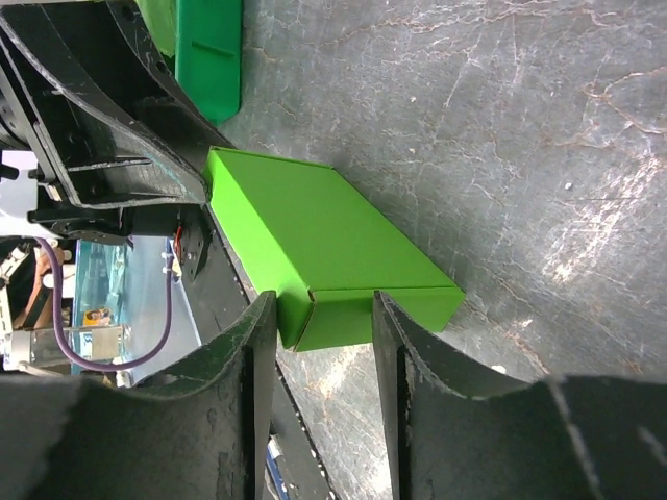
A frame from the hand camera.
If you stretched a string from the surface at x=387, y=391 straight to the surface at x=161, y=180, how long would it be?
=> Around 167 mm.
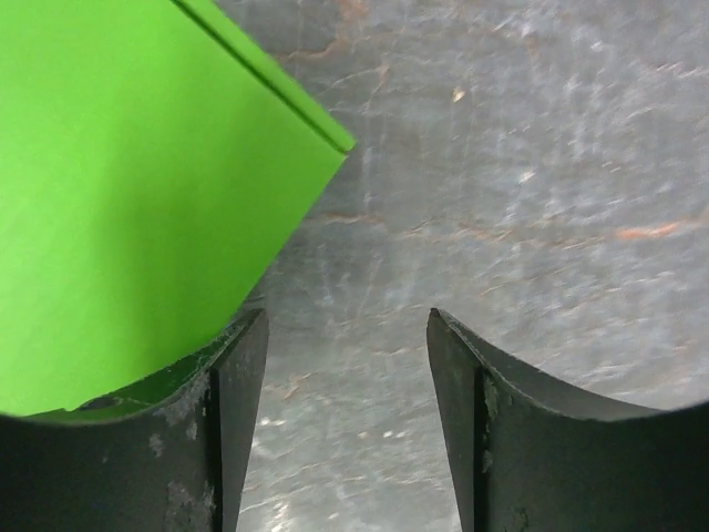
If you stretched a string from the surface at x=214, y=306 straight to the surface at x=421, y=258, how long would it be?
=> Around 93 mm.
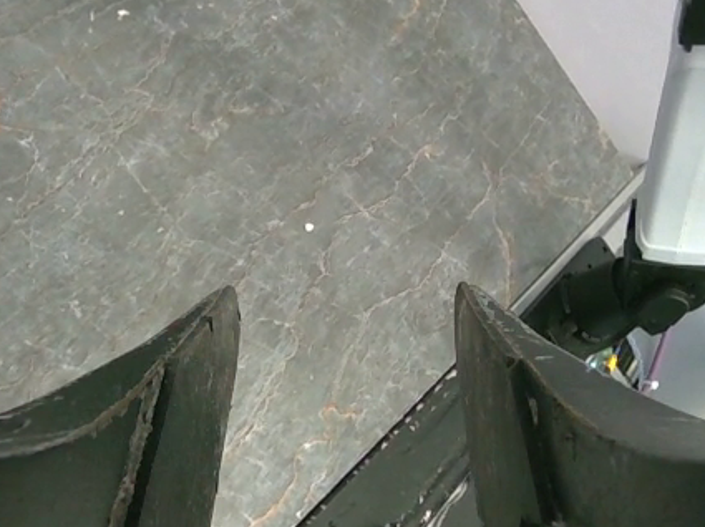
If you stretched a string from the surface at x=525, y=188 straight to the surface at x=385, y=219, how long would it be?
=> Around 193 mm.
